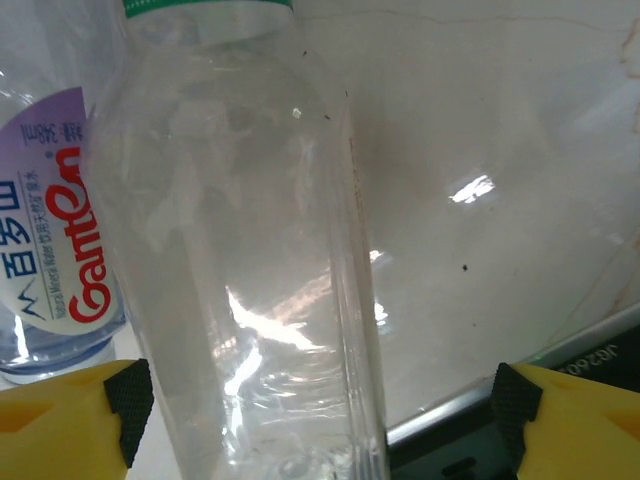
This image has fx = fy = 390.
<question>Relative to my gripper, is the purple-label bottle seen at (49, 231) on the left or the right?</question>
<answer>left</answer>
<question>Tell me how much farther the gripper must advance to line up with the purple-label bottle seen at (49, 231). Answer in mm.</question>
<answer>about 21 mm</answer>
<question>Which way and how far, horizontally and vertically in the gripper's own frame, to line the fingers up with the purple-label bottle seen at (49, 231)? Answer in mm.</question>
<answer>71 mm left, 29 mm up</answer>
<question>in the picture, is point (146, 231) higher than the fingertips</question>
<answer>yes</answer>
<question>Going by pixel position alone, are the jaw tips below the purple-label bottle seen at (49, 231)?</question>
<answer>yes</answer>
